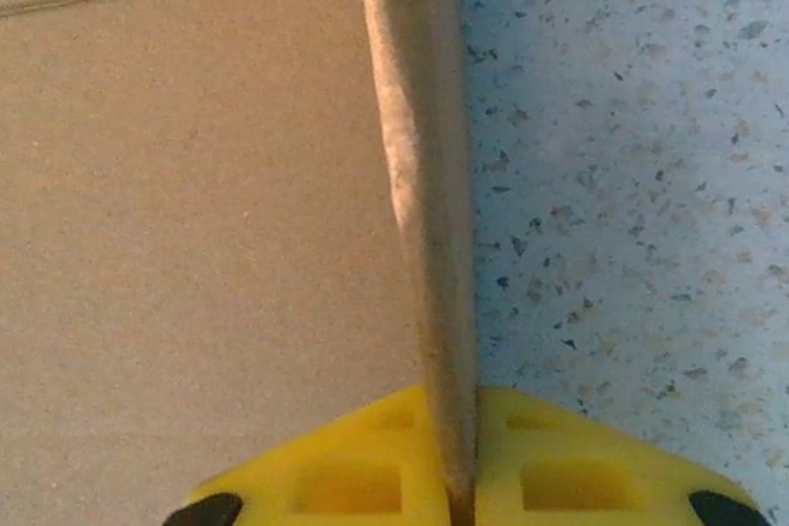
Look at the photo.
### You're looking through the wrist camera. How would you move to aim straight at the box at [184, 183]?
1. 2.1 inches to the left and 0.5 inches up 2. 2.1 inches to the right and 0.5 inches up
1

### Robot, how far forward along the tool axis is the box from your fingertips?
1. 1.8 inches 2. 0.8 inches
1

